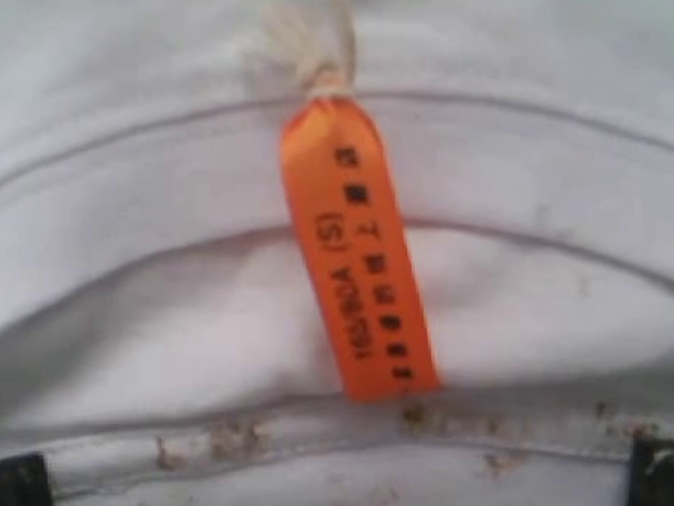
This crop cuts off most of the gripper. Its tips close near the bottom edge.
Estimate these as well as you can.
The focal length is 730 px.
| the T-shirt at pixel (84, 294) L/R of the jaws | left |
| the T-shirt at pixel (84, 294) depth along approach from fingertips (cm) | 0.8 |
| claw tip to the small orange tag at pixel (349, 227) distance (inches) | 1.9 |
